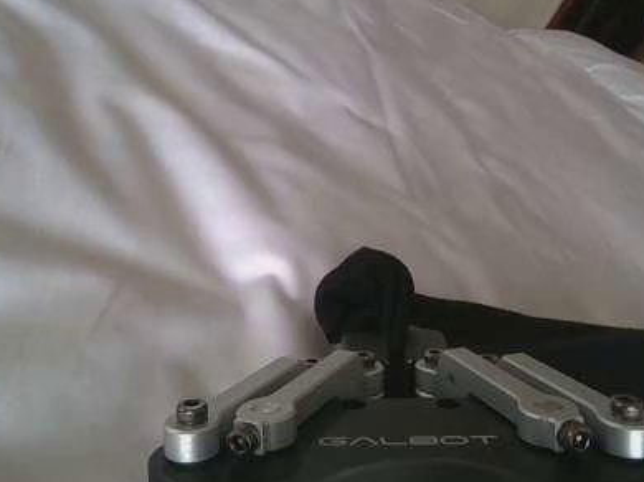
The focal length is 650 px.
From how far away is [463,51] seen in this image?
81.1cm

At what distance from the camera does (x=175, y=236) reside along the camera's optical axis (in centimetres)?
22.9

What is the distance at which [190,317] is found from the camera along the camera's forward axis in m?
0.202

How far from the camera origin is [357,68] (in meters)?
0.466

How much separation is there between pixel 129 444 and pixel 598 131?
78.3 cm

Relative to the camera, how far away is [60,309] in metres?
0.182

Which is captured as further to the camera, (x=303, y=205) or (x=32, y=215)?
(x=303, y=205)

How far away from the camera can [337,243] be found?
0.876ft

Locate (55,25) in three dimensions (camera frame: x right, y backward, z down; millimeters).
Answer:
(-131, -320, -106)

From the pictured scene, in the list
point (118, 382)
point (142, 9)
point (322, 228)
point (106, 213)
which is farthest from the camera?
point (142, 9)

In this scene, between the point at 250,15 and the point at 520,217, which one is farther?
the point at 250,15

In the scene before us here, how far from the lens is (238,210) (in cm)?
25.6

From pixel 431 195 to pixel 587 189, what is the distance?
254 mm

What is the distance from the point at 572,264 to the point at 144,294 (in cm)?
29.9

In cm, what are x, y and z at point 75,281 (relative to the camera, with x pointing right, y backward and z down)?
(-7.1, -19.2, 1.1)

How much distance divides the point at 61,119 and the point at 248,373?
5.08 inches

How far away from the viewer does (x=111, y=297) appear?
0.194m

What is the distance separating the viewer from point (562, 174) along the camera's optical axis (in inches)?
21.86

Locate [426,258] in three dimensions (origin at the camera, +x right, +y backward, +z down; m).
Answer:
(0.049, -0.300, 0.008)

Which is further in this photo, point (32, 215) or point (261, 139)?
point (261, 139)

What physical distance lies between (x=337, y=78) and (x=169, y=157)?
0.650 ft

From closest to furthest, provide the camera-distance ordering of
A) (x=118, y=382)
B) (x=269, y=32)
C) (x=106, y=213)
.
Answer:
(x=118, y=382) → (x=106, y=213) → (x=269, y=32)

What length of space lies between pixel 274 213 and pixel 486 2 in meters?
3.620
